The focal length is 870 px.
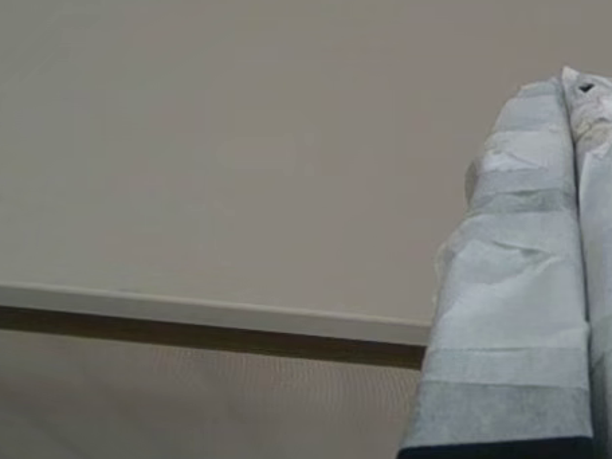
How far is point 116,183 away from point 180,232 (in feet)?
0.082

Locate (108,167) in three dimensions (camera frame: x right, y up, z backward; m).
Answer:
(-0.052, 0.018, -0.254)

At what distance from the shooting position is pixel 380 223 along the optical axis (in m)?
0.229

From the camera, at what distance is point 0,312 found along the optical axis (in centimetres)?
24.2

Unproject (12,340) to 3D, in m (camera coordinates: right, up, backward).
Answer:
(-0.072, -0.027, -0.245)

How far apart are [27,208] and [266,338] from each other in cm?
7.5

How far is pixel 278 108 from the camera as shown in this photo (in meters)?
0.258

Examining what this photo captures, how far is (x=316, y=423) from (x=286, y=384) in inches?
0.79

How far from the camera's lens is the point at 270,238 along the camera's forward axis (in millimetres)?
233

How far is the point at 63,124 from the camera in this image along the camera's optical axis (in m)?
0.265

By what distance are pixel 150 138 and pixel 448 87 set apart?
85 mm

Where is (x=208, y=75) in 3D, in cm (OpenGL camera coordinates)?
(-2.8, 4.6, -26.7)

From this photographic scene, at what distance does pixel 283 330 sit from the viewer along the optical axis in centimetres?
22.7

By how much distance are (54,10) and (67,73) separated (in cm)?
2.8

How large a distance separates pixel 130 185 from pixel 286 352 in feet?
0.207

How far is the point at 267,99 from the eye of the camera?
260mm

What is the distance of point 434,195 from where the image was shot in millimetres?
230

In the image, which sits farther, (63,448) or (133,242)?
(63,448)

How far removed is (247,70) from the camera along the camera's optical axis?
0.267 m
